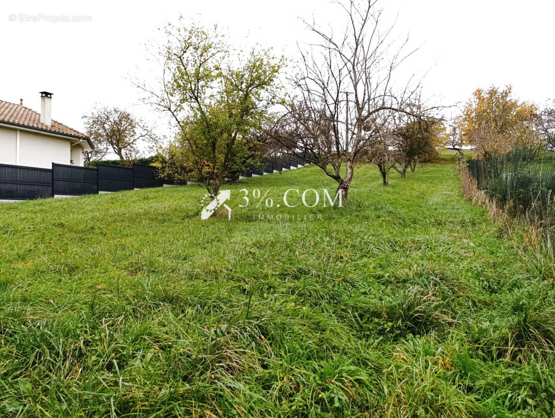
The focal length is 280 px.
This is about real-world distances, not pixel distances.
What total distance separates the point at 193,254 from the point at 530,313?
4.05m

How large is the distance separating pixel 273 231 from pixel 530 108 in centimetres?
2666

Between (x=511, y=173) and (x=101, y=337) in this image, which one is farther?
(x=511, y=173)

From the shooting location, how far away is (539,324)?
2311mm

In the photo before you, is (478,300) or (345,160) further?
(345,160)

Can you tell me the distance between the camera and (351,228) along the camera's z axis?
229 inches

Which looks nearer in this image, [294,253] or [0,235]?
[294,253]

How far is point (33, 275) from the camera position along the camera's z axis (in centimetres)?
349

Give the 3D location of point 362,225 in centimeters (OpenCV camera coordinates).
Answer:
(186, 37, 604)

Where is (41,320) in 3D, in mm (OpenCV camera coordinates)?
(-2040, 960, 2385)

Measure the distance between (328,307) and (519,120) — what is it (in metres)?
24.0

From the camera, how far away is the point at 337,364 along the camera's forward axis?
6.68 feet

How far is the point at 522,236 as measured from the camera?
14.8 ft

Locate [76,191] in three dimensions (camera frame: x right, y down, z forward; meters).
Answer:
(-9.63, -0.84, 13.19)

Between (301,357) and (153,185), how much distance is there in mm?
16811

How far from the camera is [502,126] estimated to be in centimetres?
2047

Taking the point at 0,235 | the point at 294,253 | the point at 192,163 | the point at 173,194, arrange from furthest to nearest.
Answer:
the point at 173,194
the point at 192,163
the point at 0,235
the point at 294,253

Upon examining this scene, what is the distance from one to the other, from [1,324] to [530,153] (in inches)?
329

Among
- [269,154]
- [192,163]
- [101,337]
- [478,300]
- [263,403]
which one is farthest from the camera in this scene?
[269,154]

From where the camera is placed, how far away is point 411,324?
2.59 m

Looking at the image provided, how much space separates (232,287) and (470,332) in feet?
7.82

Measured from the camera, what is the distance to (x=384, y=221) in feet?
21.5

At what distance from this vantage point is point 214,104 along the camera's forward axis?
7164 mm
